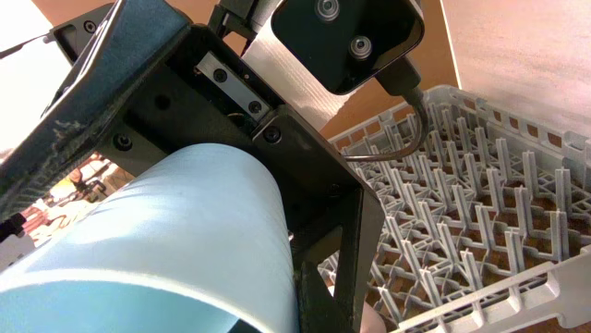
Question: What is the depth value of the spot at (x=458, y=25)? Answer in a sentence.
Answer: The camera sees the spot at (x=458, y=25) at a depth of 68.9 cm.

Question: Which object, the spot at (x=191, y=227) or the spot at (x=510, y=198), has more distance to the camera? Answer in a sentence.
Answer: Seen from the camera, of the spot at (x=191, y=227) and the spot at (x=510, y=198) the further one is the spot at (x=510, y=198).

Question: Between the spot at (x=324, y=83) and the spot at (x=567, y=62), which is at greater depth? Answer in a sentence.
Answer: Looking at the spot at (x=324, y=83) and the spot at (x=567, y=62), the one further back is the spot at (x=567, y=62).

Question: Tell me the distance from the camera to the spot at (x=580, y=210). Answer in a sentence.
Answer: The image puts the spot at (x=580, y=210) at a depth of 39.5 cm.

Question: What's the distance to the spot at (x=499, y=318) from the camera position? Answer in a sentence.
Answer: Along the camera's viewing axis, the spot at (x=499, y=318) is 30.8 cm out.

